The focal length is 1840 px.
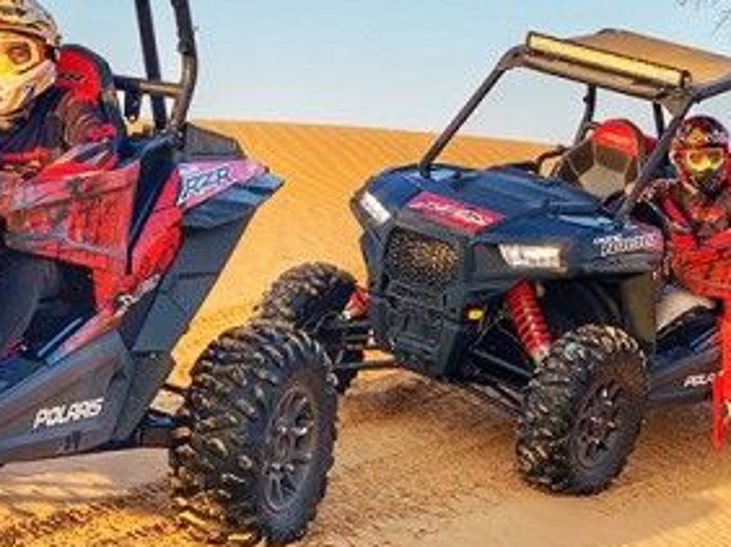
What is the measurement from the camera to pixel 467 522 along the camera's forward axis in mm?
8019

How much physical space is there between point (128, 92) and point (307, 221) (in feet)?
48.6

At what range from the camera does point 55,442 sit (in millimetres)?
5920

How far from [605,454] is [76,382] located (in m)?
3.54

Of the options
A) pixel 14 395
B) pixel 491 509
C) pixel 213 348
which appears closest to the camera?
pixel 14 395

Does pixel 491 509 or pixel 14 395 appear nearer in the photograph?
pixel 14 395

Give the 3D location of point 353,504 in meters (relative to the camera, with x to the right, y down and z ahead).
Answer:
(-0.05, 0.98, 7.95)

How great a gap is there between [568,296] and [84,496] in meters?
3.18

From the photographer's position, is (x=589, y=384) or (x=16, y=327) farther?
(x=589, y=384)

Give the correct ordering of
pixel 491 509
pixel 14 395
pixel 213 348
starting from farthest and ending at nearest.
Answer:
pixel 491 509 > pixel 213 348 > pixel 14 395

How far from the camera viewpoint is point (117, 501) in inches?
290

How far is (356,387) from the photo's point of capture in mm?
10772

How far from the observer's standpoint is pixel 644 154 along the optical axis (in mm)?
10131

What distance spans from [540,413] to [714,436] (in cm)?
199

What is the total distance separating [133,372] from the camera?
6348 millimetres

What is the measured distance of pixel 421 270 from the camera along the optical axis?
9064 mm

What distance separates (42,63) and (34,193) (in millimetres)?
556

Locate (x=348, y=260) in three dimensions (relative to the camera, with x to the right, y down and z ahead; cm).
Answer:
(-18, -14, 1934)

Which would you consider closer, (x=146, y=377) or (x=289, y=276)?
(x=146, y=377)

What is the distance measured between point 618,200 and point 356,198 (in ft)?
4.39

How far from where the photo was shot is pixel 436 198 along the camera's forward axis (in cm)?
914

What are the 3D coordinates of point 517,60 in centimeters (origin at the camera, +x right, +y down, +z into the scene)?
(83, -117, 1011)

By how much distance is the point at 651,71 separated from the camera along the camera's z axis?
9637 millimetres
